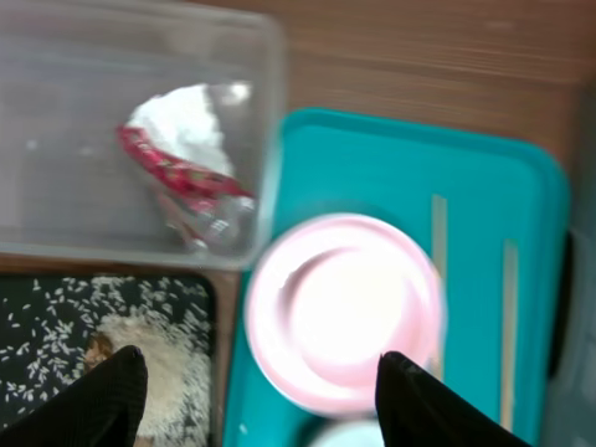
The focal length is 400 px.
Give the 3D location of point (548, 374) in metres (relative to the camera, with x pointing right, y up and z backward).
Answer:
(0.248, -0.150, -0.420)

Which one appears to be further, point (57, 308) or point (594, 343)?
point (594, 343)

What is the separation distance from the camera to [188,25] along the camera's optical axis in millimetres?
289

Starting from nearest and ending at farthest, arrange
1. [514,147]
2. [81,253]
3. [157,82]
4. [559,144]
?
1. [81,253]
2. [157,82]
3. [514,147]
4. [559,144]

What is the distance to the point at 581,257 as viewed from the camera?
412 millimetres

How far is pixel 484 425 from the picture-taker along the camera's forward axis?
0.206 ft

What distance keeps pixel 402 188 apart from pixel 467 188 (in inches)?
2.69

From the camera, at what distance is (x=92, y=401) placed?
0.064m

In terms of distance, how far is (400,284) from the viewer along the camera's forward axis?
0.394 meters

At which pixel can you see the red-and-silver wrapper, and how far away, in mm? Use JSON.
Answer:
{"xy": [180, 180], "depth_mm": 306}

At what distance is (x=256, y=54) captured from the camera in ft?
1.065

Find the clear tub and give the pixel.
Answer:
[51,137]

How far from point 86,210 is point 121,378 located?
32.8 cm

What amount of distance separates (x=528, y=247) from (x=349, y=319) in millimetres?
204

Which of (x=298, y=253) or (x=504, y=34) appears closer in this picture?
(x=298, y=253)

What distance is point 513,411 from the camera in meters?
0.423

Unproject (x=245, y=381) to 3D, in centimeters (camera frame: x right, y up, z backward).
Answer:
(-5.1, -15.0, -37.9)

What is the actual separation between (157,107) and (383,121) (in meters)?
0.212

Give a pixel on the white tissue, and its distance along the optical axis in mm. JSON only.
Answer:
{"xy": [190, 122], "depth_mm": 363}

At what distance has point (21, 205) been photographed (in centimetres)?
34.8
